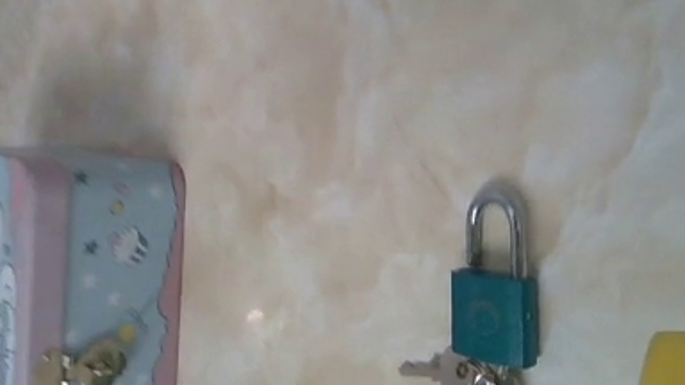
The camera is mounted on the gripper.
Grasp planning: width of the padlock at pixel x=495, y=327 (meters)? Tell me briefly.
Around 0.021 metres across.
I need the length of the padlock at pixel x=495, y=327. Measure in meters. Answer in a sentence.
My estimate is 0.053 metres.
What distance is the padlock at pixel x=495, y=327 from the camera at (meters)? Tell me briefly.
Somewhere near 0.197 metres.
